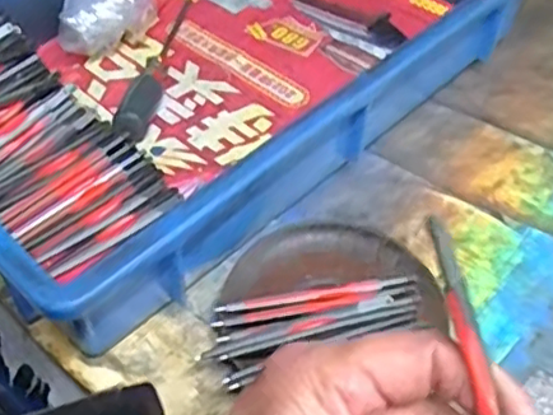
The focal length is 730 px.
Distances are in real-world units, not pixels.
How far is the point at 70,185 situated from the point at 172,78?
0.129 meters

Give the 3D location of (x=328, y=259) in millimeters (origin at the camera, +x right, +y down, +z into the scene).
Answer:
(29, 29, 418)

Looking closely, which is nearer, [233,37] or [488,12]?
[488,12]

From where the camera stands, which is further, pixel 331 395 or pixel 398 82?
pixel 398 82

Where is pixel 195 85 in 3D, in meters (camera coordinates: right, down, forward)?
(-0.059, -0.089, 0.521)

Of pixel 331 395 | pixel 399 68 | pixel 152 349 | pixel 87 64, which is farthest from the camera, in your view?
pixel 87 64

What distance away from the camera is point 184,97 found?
20.10 inches

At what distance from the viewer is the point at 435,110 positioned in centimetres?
51.2

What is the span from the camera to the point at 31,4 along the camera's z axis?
50.5 centimetres

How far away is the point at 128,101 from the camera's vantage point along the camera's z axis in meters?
0.481

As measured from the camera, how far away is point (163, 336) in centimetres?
38.9

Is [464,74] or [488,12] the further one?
[464,74]

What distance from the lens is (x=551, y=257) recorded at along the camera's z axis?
1.391 feet

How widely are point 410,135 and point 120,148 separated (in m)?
0.194

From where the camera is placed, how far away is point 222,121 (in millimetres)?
494

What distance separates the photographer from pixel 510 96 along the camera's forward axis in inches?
20.52

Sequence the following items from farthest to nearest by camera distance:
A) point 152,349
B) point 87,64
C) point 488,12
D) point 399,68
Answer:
1. point 87,64
2. point 488,12
3. point 399,68
4. point 152,349

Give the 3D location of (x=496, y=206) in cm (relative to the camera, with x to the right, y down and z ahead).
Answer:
(13.0, -0.1, 44.5)

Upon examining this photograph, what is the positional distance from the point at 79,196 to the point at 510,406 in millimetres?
297

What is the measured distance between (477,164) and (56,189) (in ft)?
0.869

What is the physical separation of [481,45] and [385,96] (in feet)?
0.358

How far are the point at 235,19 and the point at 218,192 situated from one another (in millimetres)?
263

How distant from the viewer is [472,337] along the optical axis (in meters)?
0.216
